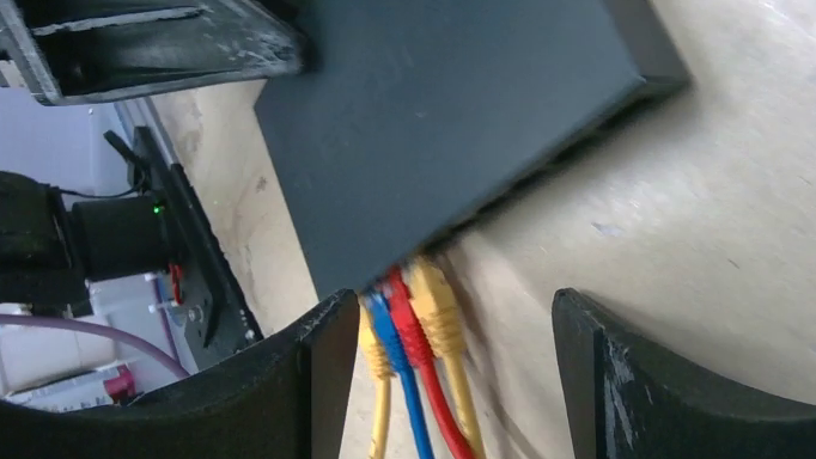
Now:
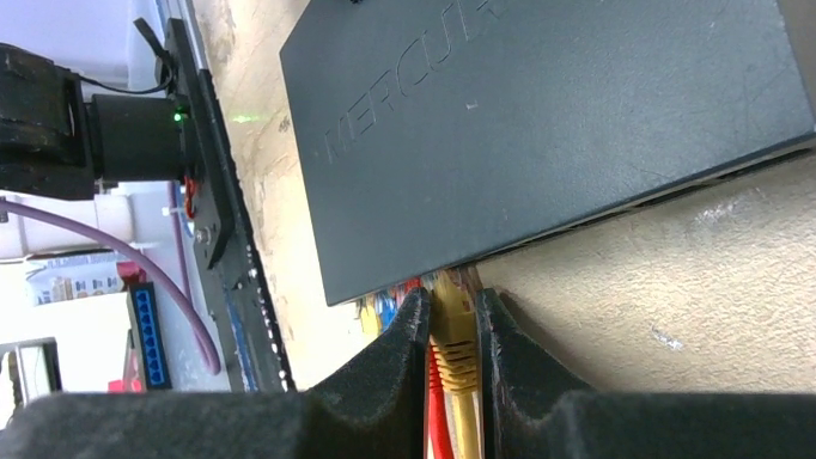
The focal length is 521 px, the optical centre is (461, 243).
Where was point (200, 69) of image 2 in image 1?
[171, 165]
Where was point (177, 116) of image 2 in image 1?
[156, 209]
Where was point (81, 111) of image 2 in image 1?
[65, 219]
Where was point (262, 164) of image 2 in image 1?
[245, 228]
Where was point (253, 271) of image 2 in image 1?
[249, 333]
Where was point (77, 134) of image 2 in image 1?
[63, 239]
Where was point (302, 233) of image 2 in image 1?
[292, 276]
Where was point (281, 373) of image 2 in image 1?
hidden
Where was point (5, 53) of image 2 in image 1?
out of view
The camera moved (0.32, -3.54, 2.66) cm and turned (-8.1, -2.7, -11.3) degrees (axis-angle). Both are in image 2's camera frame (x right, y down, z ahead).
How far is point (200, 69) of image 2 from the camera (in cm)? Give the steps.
Match in image 1: (171, 165)
Lens distortion: small
Corrected for the turn = (171, 165) rotated by (8.1, 2.7, 11.3) degrees = (220, 36)
Shift in y = 36 - 69 = -33 px
Pixels from centre = 36 - 243 = -207 px
Depth = (focal length × move down - pixels from centre × move ahead) / shift = (521 × (-3.54) - (-207) × 2.66) / (-33) = (-1844.34 - (-550.62)) / (-33) = -1293.72 / (-33) = 39.2 cm
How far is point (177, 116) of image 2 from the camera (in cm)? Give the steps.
Match in image 1: (156, 209)
Lens distortion: small
Corrected for the turn = (156, 209) rotated by (8.1, 2.7, 11.3) degrees = (200, 79)
Shift in y = 79 - 116 = -37 px
Pixels from centre = 79 - 243 = -164 px
Depth = (focal length × move down - pixels from centre × move ahead) / shift = (521 × (-3.54) - (-164) × 2.66) / (-37) = (-1844.34 - (-436.24)) / (-37) = -1408.1 / (-37) = 38.1 cm
